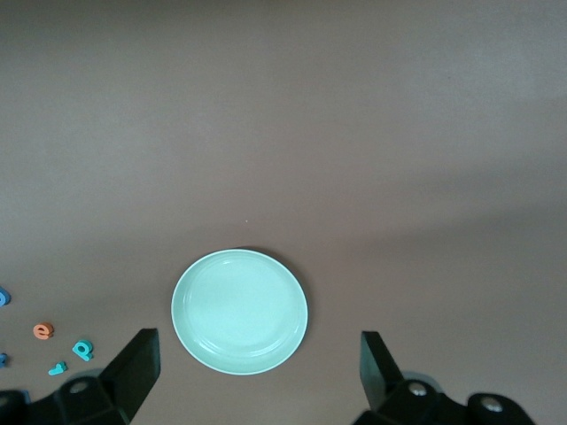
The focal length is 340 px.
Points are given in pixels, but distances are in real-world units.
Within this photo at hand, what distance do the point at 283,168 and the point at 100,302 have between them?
1.160ft

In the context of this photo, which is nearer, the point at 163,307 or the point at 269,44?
the point at 269,44

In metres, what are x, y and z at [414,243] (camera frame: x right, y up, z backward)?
(0.182, -0.041, -0.485)

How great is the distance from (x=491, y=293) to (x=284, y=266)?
0.993 ft

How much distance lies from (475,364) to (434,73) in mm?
430

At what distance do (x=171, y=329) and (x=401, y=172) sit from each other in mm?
418

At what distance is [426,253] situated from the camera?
0.487 meters

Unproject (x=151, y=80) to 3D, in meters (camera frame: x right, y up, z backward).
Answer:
(-0.181, 0.180, -0.458)

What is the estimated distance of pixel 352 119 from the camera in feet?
1.495

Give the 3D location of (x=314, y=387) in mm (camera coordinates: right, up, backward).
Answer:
(45, -275, -540)

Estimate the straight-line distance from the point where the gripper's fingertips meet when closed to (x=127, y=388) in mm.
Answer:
63

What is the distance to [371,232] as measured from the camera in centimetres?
48.5

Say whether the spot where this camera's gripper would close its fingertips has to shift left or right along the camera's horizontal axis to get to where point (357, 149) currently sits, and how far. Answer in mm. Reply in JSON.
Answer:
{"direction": "right", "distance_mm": 108}

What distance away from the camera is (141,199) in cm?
49.3

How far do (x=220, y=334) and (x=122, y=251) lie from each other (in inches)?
7.60

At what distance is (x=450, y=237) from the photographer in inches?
18.92

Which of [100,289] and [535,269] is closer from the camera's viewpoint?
[535,269]

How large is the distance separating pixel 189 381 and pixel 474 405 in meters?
0.545

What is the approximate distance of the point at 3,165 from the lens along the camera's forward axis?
0.492 metres

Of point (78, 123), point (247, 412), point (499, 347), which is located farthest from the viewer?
point (247, 412)

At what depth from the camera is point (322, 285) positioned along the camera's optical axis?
50.4 centimetres

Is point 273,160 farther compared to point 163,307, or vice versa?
point 163,307

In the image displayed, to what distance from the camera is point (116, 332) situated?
1.770 feet

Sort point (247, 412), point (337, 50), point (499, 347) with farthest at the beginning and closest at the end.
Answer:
point (247, 412), point (499, 347), point (337, 50)

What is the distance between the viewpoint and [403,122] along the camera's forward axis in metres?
0.453

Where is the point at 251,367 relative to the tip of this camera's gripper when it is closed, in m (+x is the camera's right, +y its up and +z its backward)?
(-0.041, -0.173, -0.352)

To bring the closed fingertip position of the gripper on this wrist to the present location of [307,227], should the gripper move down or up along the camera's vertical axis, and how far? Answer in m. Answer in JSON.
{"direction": "up", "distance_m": 0.040}
